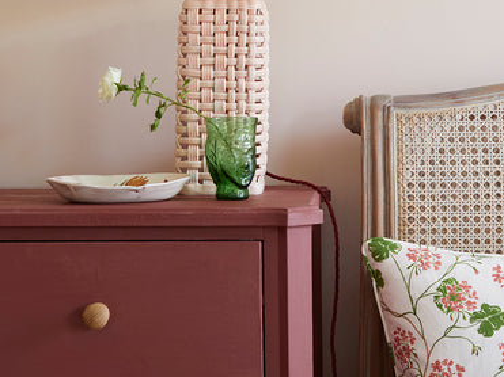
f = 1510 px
<question>What's the grasp width for the green glass tumbler @ 231,155?
1. 3 cm
2. 7 cm</question>
<answer>2</answer>
<question>What is the true length of the green glass tumbler @ 231,155, not its size in pixels?
1. 6 cm
2. 23 cm
3. 3 cm
4. 11 cm</question>
<answer>4</answer>
<question>Can you estimate how long the small ceramic dish @ 118,187 is?
1. 10 cm
2. 18 cm
3. 34 cm
4. 65 cm</question>
<answer>2</answer>
<question>How far is the table lamp @ 220,29 from the small ceramic dish @ 118,187?
1. 13 cm
2. 20 cm
3. 31 cm</question>
<answer>3</answer>
